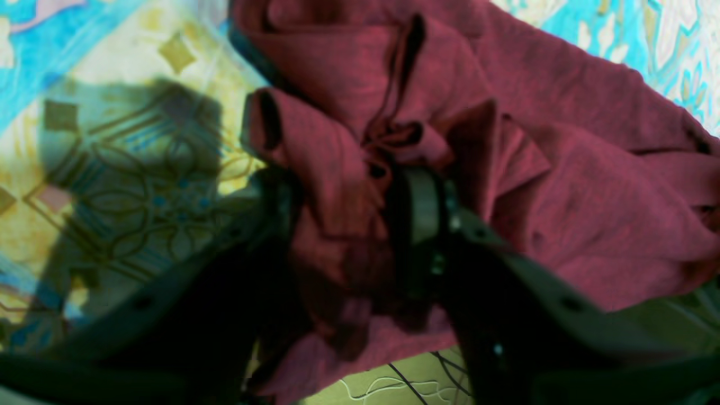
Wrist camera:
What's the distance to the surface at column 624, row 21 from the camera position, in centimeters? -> 15.1 cm
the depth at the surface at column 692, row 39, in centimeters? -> 18.0 cm
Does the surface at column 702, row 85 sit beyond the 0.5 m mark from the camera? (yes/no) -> No
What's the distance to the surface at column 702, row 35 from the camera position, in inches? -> 7.2 in
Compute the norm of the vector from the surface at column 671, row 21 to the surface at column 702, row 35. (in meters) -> 0.042 m
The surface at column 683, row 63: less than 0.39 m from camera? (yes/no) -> Yes
